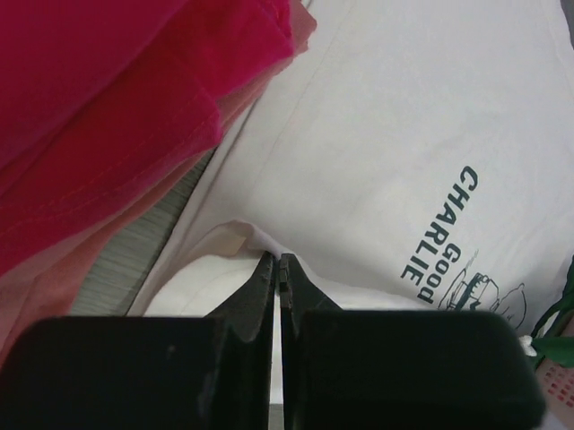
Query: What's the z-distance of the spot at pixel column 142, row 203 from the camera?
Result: 123 millimeters
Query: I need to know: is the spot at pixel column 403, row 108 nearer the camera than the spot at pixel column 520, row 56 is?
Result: yes
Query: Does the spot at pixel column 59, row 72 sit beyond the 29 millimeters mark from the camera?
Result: yes
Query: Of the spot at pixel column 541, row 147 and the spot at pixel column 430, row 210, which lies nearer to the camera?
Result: the spot at pixel column 430, row 210
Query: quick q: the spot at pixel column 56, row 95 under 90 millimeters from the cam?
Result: yes
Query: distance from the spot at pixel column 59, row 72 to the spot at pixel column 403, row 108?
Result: 198 millimeters
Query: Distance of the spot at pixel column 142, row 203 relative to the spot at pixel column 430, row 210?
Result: 220 millimeters
